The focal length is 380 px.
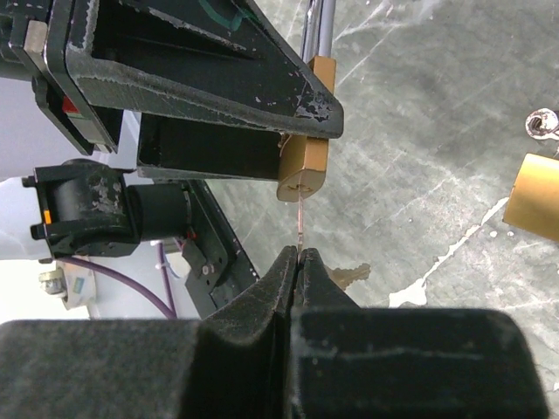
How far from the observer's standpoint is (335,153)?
282 millimetres

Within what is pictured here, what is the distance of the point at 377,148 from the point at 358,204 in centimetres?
4.2

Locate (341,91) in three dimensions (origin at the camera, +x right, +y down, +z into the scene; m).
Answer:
(0.046, -0.086, 0.272)

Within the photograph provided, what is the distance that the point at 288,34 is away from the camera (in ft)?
1.019

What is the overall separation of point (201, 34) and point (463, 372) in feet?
0.388

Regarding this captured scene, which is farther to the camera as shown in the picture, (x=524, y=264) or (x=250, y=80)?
(x=524, y=264)

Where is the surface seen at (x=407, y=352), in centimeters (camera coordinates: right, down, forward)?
(1.1, 1.2, 3.1)

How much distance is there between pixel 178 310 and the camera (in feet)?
1.662

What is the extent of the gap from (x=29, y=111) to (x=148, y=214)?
0.337 m

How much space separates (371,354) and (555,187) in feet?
0.583

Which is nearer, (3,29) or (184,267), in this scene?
(3,29)

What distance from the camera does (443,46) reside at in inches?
8.30

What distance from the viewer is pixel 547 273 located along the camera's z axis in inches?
6.98

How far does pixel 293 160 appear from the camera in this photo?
14.7cm

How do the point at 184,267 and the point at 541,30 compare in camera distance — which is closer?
the point at 541,30

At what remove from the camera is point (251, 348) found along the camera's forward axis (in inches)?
1.77

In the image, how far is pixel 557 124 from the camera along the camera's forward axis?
6.66 inches
